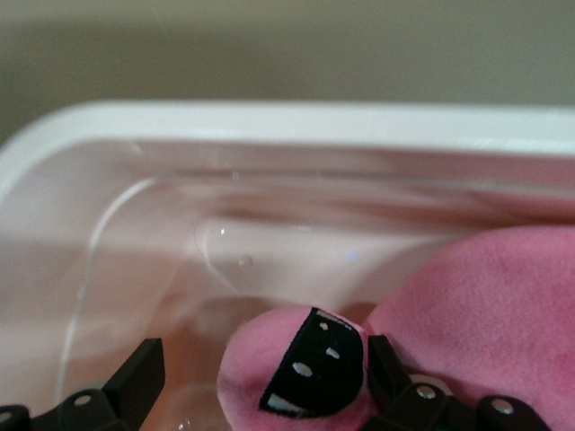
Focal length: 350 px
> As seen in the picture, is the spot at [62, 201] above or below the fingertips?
Above
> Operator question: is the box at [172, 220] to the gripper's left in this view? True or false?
True
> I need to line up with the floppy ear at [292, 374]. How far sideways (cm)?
1.2cm to the right
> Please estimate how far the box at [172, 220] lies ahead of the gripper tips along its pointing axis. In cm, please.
~4.8cm
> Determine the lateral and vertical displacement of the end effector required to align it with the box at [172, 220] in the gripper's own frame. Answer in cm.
5.8cm to the left, 5.3cm up
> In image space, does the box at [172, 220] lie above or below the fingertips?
Above
